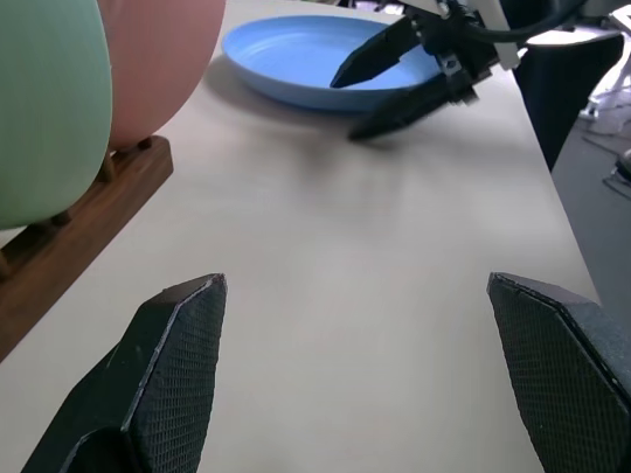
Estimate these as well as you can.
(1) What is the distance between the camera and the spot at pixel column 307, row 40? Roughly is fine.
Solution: 487 millimeters.
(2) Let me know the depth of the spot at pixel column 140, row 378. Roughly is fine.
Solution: 62 millimeters.
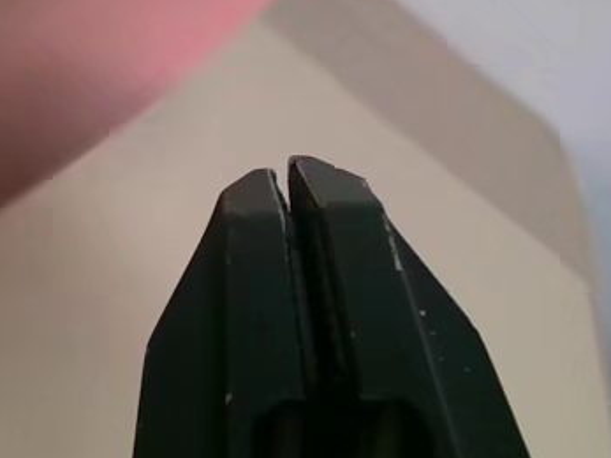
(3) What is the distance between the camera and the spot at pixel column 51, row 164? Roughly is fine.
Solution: 101 millimeters.
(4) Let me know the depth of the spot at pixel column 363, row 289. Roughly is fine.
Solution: 69 millimeters.
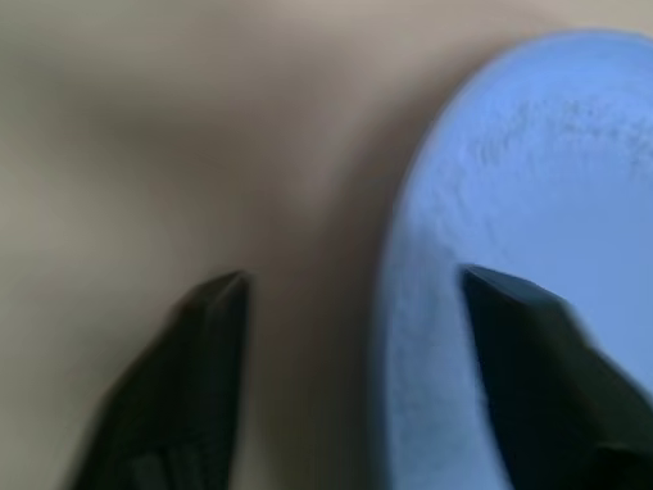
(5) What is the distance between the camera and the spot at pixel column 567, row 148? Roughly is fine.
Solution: 155 millimeters.
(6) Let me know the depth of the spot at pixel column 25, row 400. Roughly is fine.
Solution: 87 millimeters.
